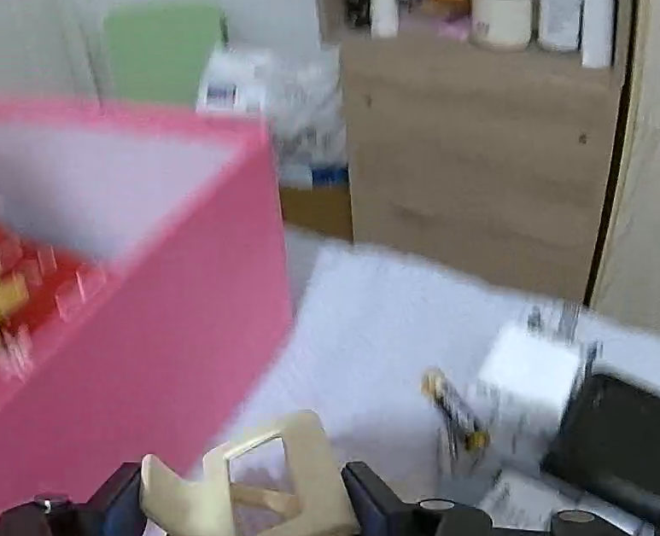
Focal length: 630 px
the surface at 398,235 depth (from camera): 1.172 m
the surface at 32,412 depth (from camera): 0.151 m
the surface at 224,48 depth (from camera): 1.440 m
the surface at 216,233 depth (from camera): 0.222 m
